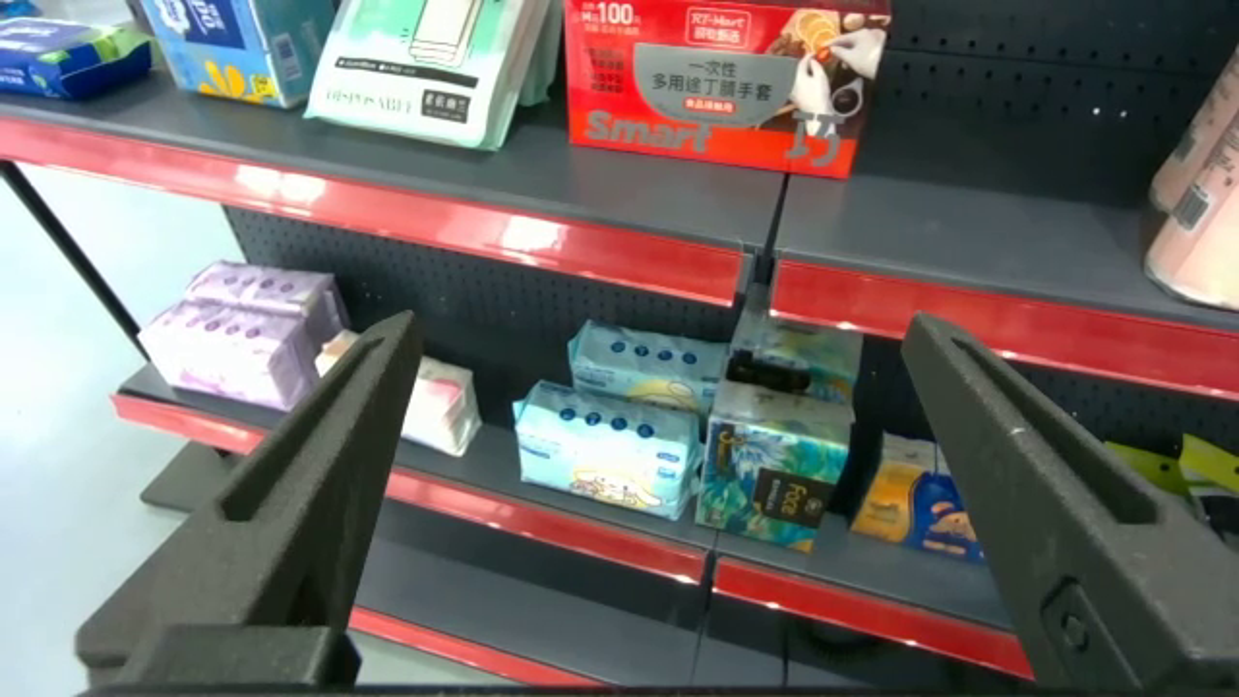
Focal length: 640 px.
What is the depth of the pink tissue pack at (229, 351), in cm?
81.7
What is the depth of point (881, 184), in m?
0.51
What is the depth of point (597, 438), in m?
0.70
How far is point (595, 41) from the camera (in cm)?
48.5
